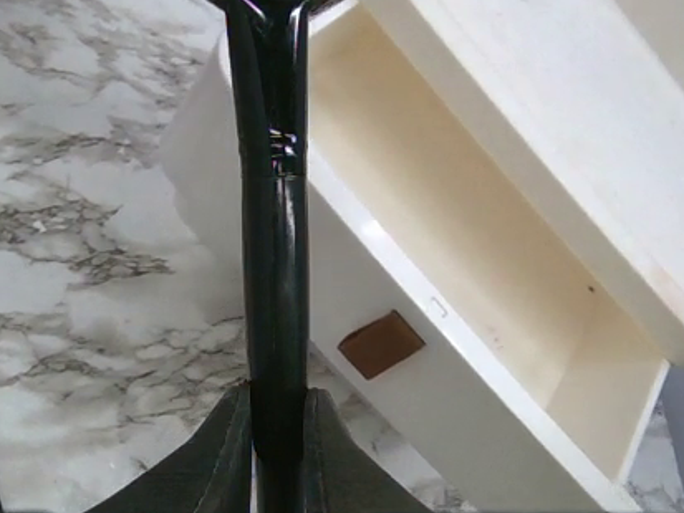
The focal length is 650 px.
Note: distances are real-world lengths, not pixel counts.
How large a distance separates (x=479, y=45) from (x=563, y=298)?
0.17 metres

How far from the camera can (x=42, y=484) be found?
1.169 ft

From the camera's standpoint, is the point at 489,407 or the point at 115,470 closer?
the point at 489,407

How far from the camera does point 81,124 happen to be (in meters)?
0.46

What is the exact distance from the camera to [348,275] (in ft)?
0.88

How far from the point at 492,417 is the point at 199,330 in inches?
9.46

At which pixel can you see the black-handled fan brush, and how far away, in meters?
(274, 232), 0.134 meters

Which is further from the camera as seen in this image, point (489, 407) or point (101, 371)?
point (101, 371)

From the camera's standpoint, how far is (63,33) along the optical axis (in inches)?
18.92

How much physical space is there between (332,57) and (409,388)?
187 millimetres

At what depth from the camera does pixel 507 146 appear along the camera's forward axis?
0.30 m

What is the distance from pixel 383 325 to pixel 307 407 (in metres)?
0.14

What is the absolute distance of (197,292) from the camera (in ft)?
1.51

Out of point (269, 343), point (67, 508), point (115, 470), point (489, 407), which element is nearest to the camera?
point (269, 343)

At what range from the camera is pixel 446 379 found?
0.27m

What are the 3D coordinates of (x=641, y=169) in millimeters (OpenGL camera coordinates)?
(162, 46, -364)

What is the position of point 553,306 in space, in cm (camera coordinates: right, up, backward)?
(13.0, -3.2, -40.5)

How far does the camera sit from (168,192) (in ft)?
1.57
